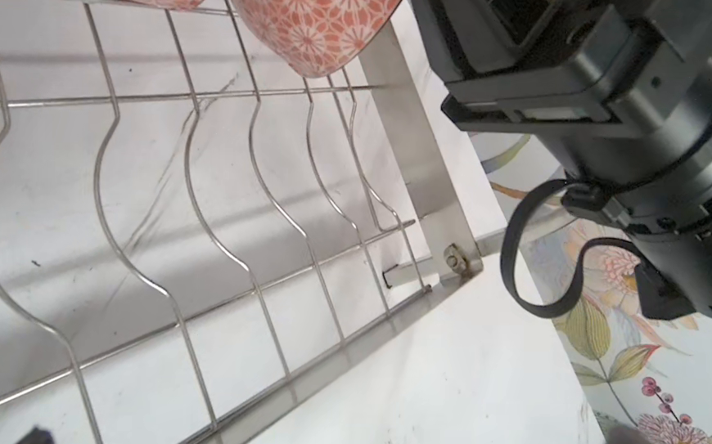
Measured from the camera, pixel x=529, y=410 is 18.2 in away.
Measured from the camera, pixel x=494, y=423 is 16.5 in away.
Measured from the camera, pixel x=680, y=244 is 7.6 in away.
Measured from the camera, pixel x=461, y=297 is 17.1 in away.
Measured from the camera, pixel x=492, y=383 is 17.0 in away.
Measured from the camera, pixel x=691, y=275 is 7.9 in away.
